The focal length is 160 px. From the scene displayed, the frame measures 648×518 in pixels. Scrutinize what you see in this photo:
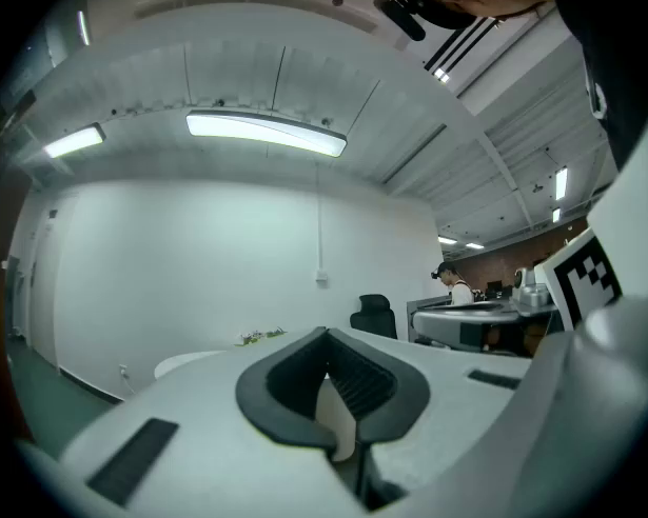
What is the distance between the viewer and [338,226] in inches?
61.98

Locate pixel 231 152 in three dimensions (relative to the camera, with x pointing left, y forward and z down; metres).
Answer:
(0.970, 1.323, -1.102)

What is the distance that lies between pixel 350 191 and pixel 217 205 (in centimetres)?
140.3

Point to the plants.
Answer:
(261, 336)

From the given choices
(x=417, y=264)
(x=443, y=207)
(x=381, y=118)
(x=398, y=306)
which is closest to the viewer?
(x=381, y=118)

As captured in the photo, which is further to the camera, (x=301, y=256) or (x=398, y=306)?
(x=398, y=306)

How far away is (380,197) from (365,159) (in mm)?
539

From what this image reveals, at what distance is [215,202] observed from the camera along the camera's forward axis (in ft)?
3.913

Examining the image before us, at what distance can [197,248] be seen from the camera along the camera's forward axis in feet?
3.500

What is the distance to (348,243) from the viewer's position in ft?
5.135

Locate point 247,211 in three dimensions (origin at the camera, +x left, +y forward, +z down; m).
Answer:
(0.675, 1.282, -0.416)

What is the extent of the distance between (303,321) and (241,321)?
18.83 inches

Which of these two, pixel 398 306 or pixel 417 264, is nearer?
pixel 398 306

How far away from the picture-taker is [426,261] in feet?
6.455

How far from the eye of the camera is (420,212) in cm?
222.9

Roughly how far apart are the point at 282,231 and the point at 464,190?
9.802 feet

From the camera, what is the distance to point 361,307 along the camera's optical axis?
1280 millimetres

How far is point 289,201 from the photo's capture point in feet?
4.748
